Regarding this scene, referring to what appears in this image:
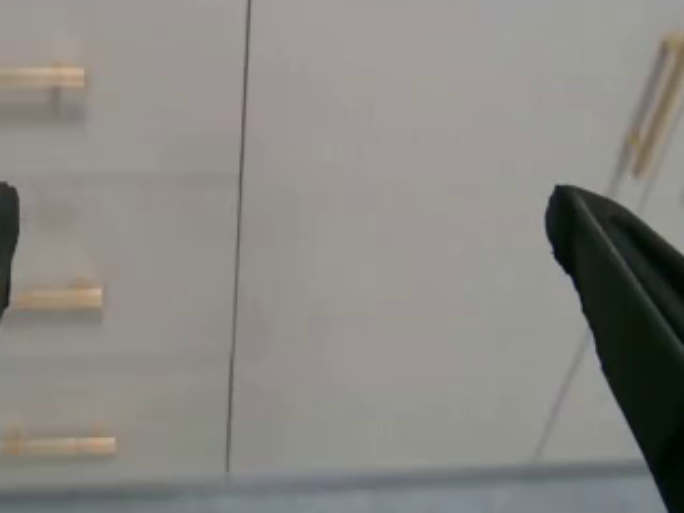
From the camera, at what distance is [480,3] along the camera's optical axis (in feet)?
2.10

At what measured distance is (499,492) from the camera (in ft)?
3.58

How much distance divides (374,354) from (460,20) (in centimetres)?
41.8

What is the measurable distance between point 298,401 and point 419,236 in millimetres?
285

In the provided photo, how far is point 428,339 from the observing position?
890 millimetres

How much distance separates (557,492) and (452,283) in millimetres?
456

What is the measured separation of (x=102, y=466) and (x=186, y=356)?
0.23 metres

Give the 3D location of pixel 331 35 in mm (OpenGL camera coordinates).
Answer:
(-11, 198, -627)

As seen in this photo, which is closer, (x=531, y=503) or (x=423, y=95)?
(x=423, y=95)

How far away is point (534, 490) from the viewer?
1.10m

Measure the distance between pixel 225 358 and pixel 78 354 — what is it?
0.17 meters

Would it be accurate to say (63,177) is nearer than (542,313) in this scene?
Yes

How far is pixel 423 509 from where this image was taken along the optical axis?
3.425 feet

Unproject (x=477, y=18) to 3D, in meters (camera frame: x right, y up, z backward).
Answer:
(0.121, 0.216, -0.650)

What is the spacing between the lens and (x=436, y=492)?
1070mm

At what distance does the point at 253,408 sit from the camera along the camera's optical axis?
2.981 feet

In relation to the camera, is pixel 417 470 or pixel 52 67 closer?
pixel 52 67

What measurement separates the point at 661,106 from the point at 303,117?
1.093ft

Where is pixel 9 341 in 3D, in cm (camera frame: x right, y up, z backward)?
(-37.6, -9.8, -76.0)

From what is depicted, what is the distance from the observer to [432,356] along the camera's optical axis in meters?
0.91

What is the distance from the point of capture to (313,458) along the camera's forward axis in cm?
100.6
